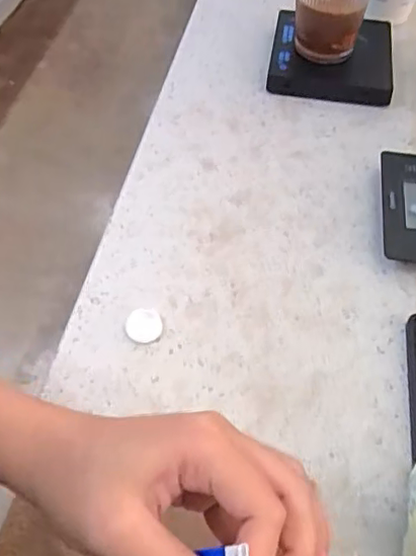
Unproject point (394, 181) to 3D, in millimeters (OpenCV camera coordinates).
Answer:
(153, -79, 483)

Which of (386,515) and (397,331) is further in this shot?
(397,331)

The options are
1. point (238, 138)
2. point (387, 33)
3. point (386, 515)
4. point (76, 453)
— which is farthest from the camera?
point (387, 33)

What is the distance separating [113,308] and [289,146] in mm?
216

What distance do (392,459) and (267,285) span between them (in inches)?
5.72

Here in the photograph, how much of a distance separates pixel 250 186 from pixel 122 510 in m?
0.324

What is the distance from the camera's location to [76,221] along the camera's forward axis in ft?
4.566

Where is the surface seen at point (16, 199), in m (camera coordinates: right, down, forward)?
(-0.446, -0.187, 1.449)

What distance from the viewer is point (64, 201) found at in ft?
4.792

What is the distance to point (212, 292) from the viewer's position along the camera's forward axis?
0.445 meters

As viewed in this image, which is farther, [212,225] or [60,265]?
[60,265]

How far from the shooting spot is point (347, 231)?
0.476 metres

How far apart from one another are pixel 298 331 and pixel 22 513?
0.658ft

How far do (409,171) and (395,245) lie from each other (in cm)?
8.1

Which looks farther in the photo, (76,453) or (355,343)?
(355,343)

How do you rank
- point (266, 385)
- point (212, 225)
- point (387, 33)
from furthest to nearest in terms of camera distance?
point (387, 33) → point (212, 225) → point (266, 385)

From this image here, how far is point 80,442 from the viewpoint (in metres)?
0.249

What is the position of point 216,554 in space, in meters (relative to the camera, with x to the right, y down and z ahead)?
(0.003, 0.100, 0.228)

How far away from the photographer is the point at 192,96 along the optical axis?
1.836 ft

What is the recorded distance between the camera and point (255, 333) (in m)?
0.417

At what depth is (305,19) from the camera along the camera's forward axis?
543mm

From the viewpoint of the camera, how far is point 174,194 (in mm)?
494

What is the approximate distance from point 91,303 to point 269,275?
130 millimetres
